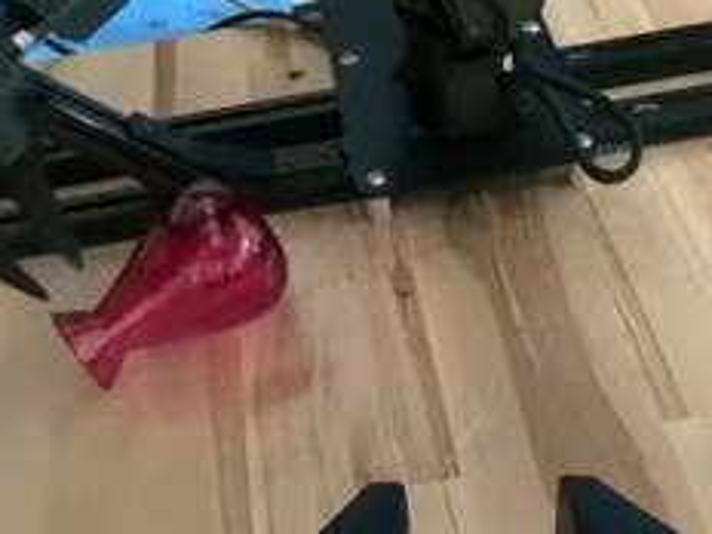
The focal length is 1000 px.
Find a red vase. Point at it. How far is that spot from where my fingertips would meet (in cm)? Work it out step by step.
Where the fingertips would meet: at (484, 520), depth ~ 10.9 cm
Red vase: at (201, 283), depth ~ 44.2 cm
Ahead = object depth - fingertip depth = 44.2 - 10.9 = 33.3 cm
Right of the fingertips ~ -9.4 cm
Down from the fingertips ~ -4.9 cm
Total distance = sqrt(ahead**2 + right**2 + down**2) = sqrt(33.3**2 + (-9.4)**2 + (-4.9)**2) = 34.9 cm
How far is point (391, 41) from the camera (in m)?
0.57
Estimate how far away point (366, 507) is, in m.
0.10
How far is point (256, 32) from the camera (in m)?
0.65
